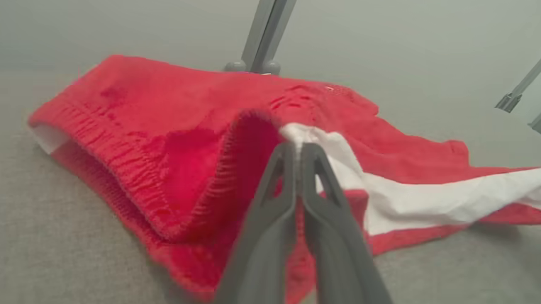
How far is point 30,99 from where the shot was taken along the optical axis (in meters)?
0.223

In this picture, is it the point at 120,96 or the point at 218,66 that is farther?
the point at 218,66

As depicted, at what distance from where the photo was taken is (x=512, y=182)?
0.722ft

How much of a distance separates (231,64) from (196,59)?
6.2 cm

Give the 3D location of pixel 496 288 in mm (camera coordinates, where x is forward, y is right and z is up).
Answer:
(211, 144, -88)

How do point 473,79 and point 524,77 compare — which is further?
point 524,77

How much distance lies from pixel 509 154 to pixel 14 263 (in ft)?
1.507

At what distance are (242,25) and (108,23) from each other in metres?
0.200

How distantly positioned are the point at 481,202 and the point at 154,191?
195 millimetres

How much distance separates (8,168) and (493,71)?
1.172 meters

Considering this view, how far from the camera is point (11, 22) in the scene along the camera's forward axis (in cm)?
44.0

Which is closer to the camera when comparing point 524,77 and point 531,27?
point 531,27

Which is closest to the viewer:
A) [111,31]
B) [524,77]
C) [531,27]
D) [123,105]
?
[123,105]

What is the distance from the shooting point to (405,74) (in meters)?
0.837

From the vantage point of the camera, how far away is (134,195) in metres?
0.163

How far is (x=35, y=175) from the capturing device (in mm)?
180

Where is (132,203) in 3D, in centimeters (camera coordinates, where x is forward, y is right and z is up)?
(17.5, -6.5, -2.5)

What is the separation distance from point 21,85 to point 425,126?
1.180 ft

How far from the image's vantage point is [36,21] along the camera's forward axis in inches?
17.73

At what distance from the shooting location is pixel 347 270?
0.066 metres

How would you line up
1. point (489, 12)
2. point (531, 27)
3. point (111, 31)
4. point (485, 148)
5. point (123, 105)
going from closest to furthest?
point (123, 105) → point (485, 148) → point (111, 31) → point (489, 12) → point (531, 27)

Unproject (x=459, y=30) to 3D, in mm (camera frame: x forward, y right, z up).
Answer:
(794, 465, 298)

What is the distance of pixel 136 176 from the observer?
0.557ft
